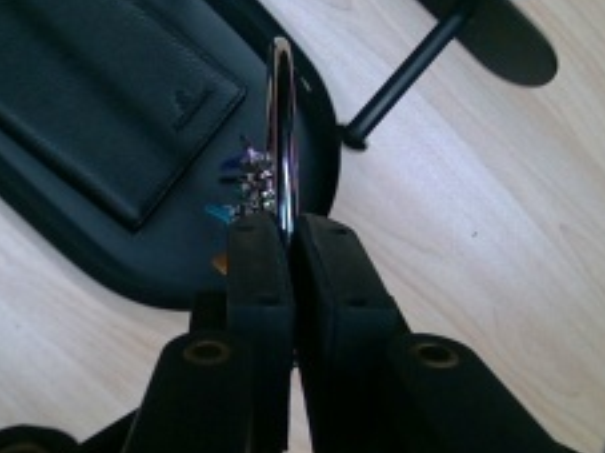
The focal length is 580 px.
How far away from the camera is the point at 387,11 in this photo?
32.8cm

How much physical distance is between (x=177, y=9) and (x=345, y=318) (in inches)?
10.47

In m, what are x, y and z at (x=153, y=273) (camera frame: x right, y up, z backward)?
(-0.081, -0.025, -0.308)

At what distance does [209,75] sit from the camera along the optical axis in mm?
289

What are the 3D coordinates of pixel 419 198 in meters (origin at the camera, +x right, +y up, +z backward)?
(0.065, 0.016, -0.335)

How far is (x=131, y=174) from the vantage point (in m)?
0.284

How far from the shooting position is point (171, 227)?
1.010 ft

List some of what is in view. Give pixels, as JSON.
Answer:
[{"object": "metal key ring", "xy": [281, 123]}]

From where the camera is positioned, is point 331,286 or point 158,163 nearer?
point 331,286

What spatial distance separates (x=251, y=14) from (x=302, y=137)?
69 mm

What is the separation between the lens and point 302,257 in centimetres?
9.9

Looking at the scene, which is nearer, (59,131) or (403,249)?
(59,131)

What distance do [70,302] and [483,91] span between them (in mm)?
256

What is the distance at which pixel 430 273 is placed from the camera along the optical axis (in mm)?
339

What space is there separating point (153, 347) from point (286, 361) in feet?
0.816

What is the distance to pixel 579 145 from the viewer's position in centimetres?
35.2

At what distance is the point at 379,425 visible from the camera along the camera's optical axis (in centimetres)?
7.7

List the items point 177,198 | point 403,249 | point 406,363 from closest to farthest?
point 406,363, point 177,198, point 403,249
